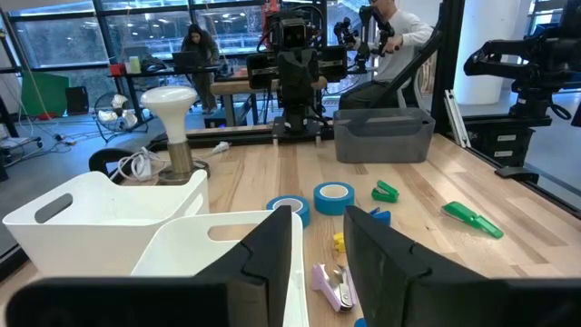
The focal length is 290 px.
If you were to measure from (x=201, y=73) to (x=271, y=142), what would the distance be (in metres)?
2.74

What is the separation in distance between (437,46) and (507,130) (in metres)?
0.29

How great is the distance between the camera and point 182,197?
0.42m

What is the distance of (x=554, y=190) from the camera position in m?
0.46

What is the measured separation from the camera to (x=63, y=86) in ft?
12.87

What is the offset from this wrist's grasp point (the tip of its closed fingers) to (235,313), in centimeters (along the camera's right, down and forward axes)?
(-1.7, -0.1, -7.3)

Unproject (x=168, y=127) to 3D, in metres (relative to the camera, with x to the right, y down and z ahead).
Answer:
(-0.224, -0.070, 0.529)

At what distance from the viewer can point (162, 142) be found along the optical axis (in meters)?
0.76

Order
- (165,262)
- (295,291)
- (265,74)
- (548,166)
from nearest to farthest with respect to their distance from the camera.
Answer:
(165,262)
(295,291)
(265,74)
(548,166)

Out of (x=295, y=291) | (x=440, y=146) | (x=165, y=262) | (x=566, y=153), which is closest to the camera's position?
(x=165, y=262)

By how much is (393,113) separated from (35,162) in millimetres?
4003

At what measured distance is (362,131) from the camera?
1.958ft

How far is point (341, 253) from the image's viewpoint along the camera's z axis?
1.155 feet

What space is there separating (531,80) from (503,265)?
59.3 cm

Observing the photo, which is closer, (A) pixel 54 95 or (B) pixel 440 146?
(B) pixel 440 146

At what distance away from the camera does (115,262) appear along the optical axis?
31.2 cm

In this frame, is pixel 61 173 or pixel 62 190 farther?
pixel 61 173

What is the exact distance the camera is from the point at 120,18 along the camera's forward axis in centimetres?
376.8

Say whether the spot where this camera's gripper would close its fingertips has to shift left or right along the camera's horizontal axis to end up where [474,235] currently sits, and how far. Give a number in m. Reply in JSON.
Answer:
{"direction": "right", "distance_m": 0.219}

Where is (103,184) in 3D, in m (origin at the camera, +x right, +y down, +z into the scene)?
(-0.278, 0.027, 0.430)

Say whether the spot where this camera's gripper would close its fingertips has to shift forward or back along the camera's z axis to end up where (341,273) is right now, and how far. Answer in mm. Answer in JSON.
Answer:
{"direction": "forward", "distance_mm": 201}

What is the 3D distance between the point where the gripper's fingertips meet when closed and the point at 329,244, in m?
0.28

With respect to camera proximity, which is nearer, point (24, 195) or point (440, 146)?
point (440, 146)

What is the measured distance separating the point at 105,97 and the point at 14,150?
1118 millimetres

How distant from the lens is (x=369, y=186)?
20.03 inches

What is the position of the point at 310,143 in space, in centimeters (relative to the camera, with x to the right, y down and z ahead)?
(4.4, -5.9, 73.7)

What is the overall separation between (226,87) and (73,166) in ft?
7.34
